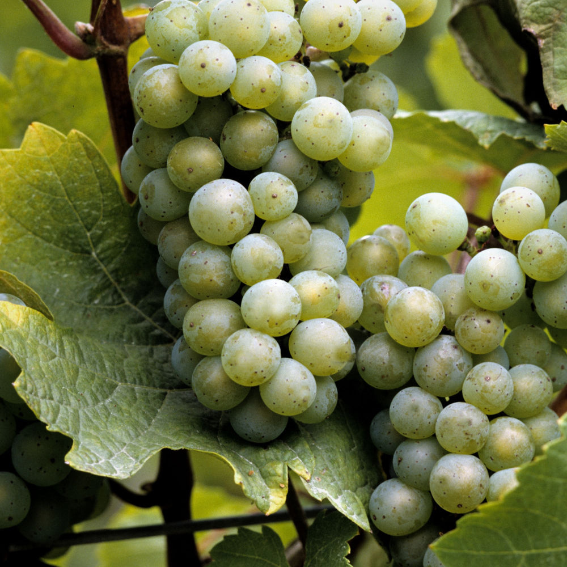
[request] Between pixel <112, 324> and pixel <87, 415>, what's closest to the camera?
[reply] pixel <87, 415>
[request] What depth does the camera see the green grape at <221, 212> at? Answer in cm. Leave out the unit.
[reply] 23.0
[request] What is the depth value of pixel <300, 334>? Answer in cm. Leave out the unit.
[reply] 23.5
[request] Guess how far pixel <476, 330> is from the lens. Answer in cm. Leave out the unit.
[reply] 24.0
